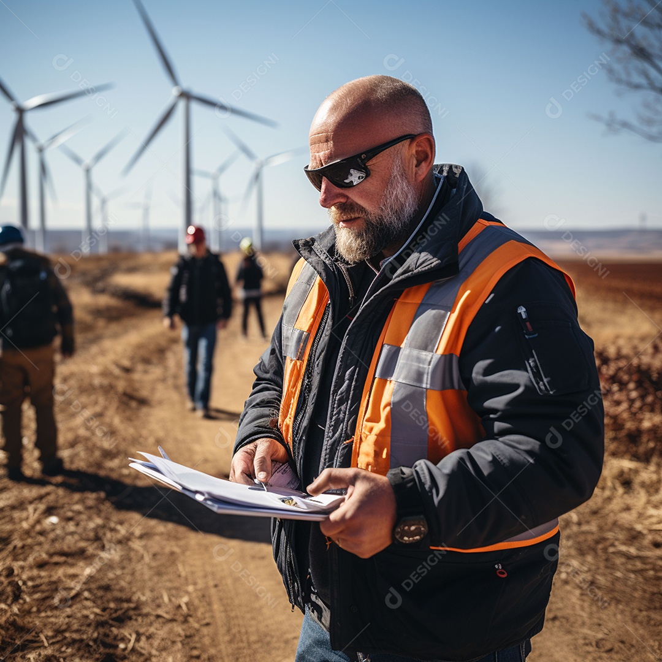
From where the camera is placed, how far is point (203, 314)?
7.92 m

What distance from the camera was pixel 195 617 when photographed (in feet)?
12.3

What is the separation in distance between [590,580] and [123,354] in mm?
10069

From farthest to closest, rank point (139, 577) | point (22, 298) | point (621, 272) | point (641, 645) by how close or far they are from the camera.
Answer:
1. point (621, 272)
2. point (22, 298)
3. point (139, 577)
4. point (641, 645)

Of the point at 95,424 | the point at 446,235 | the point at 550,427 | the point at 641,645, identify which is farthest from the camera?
the point at 95,424

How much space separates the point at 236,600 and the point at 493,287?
325 cm

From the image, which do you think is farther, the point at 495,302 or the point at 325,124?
the point at 325,124

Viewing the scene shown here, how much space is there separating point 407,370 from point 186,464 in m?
5.08

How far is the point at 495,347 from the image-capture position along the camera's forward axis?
1.43m

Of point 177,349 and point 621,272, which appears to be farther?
point 621,272

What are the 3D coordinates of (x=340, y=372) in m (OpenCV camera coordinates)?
(0.03, 0.12, 1.73)

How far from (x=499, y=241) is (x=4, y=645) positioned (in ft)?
11.5

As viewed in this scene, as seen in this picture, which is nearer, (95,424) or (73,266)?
(95,424)

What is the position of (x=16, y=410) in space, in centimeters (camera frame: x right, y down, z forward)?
(-304, 77, 580)

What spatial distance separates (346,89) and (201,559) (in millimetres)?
3730

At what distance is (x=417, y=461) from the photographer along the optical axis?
152 cm

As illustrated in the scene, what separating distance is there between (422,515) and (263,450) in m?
0.69

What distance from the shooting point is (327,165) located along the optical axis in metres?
1.81

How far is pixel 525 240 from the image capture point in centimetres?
165

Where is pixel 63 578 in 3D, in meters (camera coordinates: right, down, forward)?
(-1.82, 1.68, 4.08)

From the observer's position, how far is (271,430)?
6.77ft

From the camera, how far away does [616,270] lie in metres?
50.7

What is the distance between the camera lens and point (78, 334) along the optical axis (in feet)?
48.8
